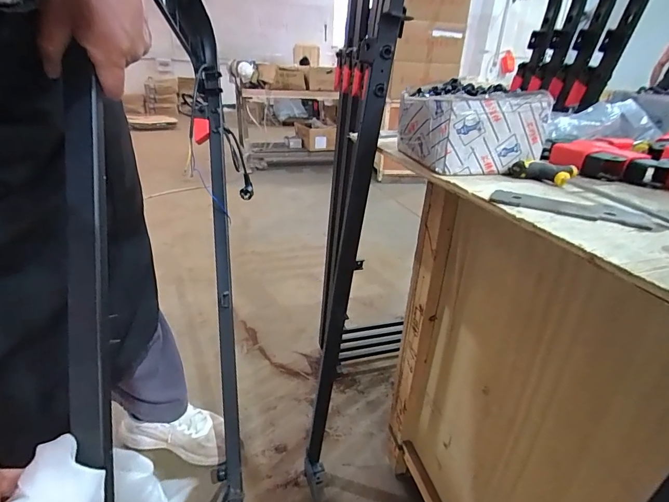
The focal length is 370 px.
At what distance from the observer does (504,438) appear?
534 mm

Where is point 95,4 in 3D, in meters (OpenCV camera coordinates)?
(-0.211, -0.217, 0.323)

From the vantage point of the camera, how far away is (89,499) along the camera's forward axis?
308 mm

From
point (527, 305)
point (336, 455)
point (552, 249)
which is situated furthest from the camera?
point (336, 455)

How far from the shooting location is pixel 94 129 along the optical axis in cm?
34.9

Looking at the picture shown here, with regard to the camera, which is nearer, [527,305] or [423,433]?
[527,305]

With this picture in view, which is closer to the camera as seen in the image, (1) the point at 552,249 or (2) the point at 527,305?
(1) the point at 552,249

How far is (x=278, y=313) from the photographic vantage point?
1378 millimetres

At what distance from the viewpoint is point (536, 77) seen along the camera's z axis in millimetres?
895

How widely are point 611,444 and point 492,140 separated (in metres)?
0.35

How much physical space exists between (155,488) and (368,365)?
0.86m

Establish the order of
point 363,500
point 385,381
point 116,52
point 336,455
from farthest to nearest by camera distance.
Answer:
1. point 385,381
2. point 336,455
3. point 363,500
4. point 116,52

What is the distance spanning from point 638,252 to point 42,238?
0.61 meters

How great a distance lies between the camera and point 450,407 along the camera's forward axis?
2.131ft

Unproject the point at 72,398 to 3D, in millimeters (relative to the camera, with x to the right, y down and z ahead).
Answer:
(-232, 131, 324)

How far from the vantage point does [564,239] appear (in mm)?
260

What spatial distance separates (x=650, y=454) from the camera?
0.36m

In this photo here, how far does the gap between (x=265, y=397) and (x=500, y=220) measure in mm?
840

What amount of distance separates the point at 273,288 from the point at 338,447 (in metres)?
0.78

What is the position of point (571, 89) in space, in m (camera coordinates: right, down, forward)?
(0.515, -0.352, 0.798)

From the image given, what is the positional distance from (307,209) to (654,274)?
2267 mm

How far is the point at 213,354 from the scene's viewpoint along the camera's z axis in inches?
49.32

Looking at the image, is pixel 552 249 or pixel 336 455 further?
pixel 336 455
